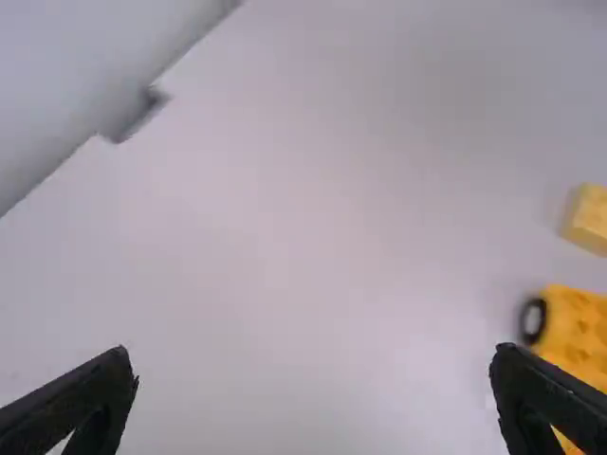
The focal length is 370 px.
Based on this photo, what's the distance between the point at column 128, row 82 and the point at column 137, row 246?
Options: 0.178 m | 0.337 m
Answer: 0.178 m
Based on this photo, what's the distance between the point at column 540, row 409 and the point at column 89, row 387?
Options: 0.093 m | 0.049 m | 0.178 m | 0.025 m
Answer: 0.093 m
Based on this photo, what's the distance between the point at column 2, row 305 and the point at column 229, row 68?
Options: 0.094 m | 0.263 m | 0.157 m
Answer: 0.263 m
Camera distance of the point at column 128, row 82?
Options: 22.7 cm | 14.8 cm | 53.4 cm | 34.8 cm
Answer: 34.8 cm
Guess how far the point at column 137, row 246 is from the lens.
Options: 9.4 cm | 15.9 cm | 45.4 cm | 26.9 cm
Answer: 26.9 cm
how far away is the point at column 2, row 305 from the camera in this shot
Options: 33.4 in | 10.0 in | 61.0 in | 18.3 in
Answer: 10.0 in
